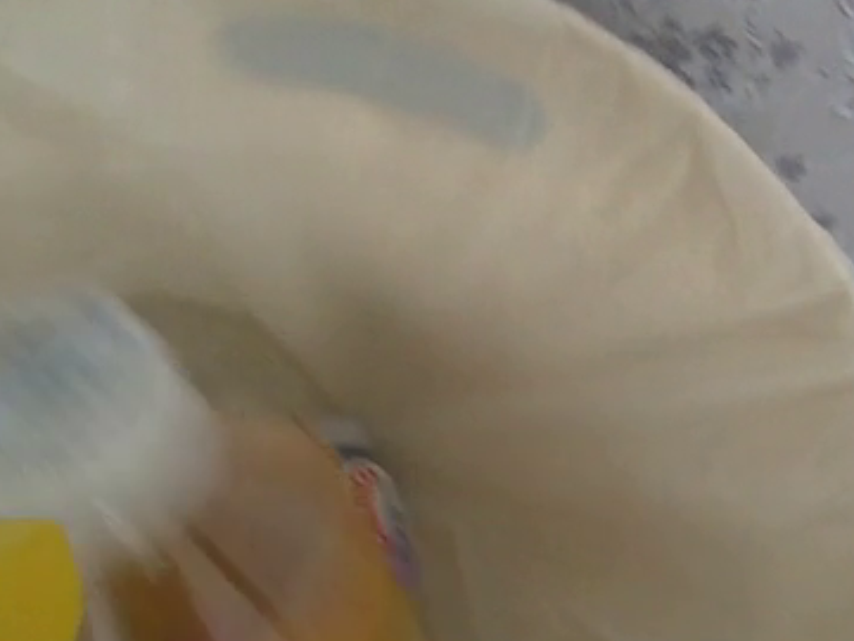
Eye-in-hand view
<question>Robot, is the bin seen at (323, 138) under 25 cm from your finger tips? (yes/no)</question>
<answer>yes</answer>
